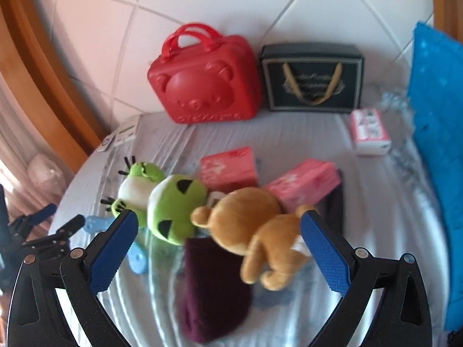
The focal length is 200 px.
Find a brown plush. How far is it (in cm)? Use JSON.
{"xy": [241, 212], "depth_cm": 27.0}
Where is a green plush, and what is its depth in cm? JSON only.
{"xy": [172, 201], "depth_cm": 32.4}
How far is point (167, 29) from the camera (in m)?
0.528
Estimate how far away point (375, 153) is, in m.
0.340
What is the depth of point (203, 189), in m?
0.361
